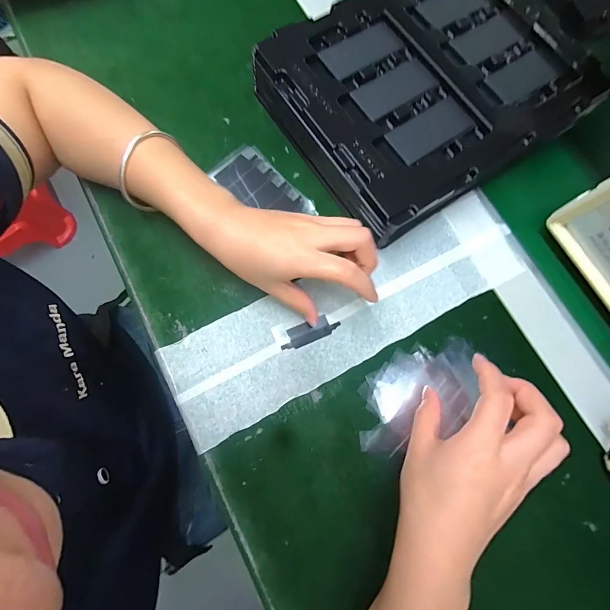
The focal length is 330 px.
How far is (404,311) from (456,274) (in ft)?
0.212

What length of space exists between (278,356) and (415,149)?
21.6 centimetres

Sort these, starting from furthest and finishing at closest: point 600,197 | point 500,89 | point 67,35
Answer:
point 67,35, point 500,89, point 600,197

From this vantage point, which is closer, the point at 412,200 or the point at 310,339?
the point at 412,200

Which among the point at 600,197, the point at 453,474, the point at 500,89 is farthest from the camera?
the point at 500,89

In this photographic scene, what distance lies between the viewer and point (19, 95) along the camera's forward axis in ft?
0.769

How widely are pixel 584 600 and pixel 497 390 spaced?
20.3cm

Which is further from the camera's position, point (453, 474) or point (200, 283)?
point (200, 283)

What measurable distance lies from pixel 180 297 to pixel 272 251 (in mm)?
111

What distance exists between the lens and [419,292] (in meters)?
0.313

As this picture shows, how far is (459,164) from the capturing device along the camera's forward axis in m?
0.279

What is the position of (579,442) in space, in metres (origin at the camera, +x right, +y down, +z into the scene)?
(0.233, 0.116, 0.297)

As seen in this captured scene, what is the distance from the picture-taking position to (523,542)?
29.3cm

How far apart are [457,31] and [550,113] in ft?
0.393

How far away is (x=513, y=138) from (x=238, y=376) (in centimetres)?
31.8

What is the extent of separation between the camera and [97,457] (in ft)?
0.824

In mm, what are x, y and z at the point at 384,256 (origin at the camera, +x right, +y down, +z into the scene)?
(75, -47, 316)

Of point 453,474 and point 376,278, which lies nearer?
point 453,474

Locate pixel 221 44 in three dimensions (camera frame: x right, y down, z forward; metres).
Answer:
(-0.113, -0.350, 0.421)

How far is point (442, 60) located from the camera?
0.301 meters

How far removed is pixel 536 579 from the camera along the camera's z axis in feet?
0.935

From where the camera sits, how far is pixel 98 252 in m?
1.023

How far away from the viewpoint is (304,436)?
28.3 centimetres
